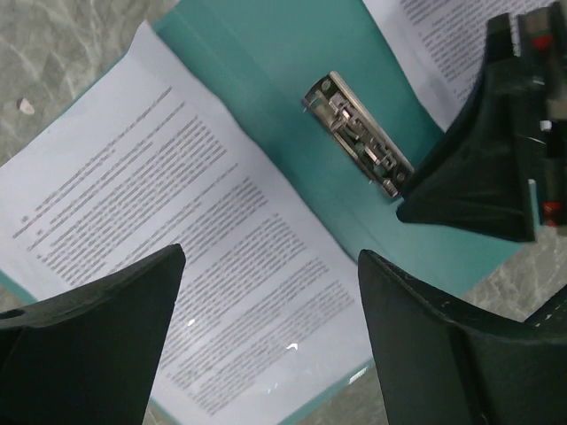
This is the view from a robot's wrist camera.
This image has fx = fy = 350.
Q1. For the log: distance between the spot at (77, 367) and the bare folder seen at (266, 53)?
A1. Roughly 236 mm

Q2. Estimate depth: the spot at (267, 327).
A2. Roughly 300 mm

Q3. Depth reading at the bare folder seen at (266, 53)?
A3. Roughly 253 mm

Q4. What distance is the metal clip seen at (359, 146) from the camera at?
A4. Roughly 276 mm

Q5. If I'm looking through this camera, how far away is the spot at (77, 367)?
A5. Roughly 75 mm

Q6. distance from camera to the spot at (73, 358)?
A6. Roughly 74 mm

